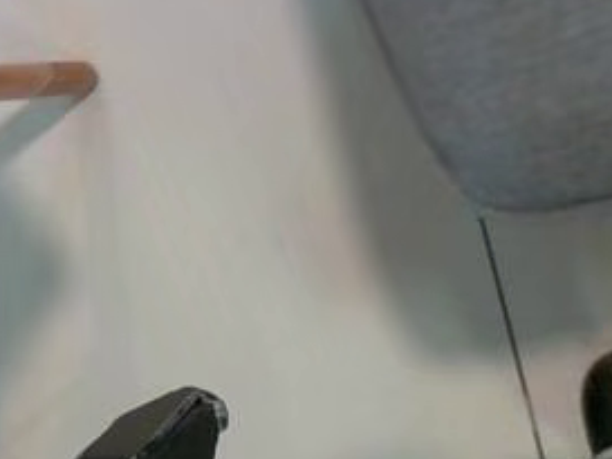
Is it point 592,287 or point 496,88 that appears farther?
point 592,287

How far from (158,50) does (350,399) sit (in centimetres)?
27.3

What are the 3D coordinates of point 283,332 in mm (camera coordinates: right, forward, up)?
(-15, 645, -73)

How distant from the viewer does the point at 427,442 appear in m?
0.621

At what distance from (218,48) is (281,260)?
0.488ft

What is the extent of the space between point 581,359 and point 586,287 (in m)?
0.049

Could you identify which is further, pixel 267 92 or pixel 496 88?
pixel 267 92

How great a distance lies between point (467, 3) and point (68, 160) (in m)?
0.499

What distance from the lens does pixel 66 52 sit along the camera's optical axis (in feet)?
2.208

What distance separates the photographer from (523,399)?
1.975 feet

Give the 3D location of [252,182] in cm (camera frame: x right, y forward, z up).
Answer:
(-3.6, 64.4, 3.1)

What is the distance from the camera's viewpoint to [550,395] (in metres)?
0.598

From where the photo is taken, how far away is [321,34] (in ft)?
2.045

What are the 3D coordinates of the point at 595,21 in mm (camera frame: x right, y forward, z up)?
(68, 215, 49)

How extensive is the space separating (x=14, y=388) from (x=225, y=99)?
0.275 m

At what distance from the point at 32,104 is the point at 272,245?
19.9cm

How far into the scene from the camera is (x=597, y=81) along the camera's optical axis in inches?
8.65

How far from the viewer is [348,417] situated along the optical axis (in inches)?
25.01

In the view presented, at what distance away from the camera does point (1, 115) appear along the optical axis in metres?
0.695

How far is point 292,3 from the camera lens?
626 millimetres
